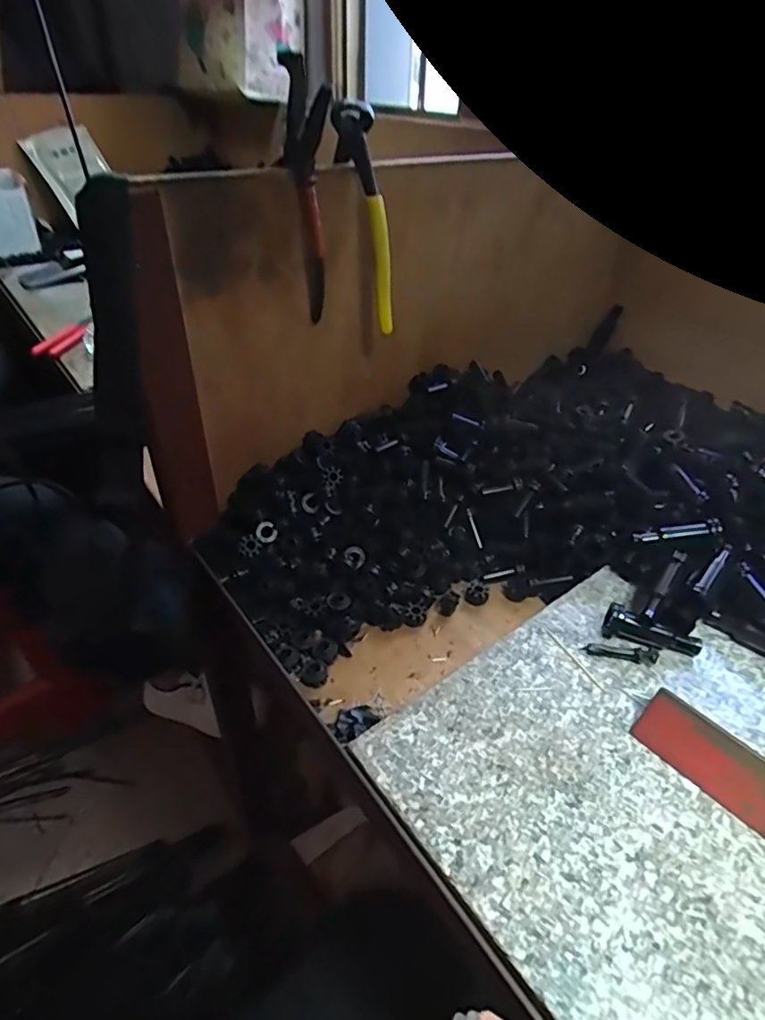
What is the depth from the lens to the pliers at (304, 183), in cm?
39.6
